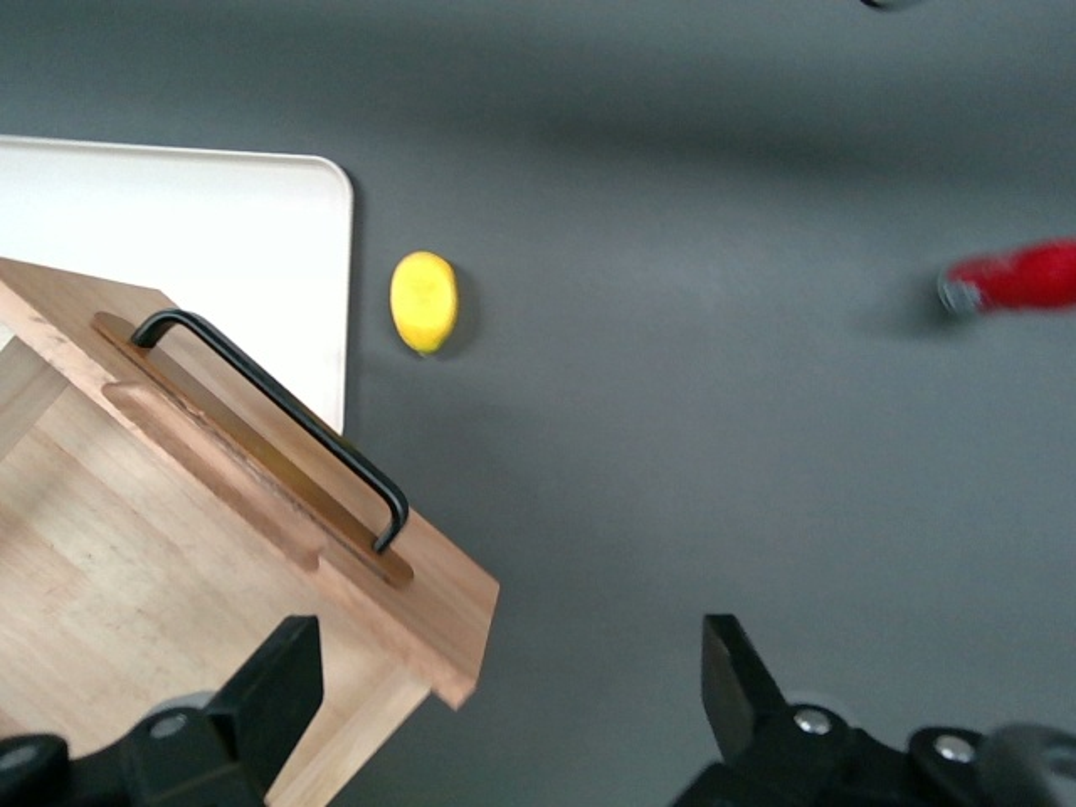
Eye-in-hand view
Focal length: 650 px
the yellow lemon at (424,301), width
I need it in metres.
0.054 m
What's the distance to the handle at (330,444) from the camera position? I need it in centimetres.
26.9 cm
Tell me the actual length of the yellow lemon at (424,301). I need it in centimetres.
8.5 cm
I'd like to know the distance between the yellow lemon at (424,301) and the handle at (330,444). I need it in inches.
11.4 in
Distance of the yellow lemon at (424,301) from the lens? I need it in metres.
0.539 m
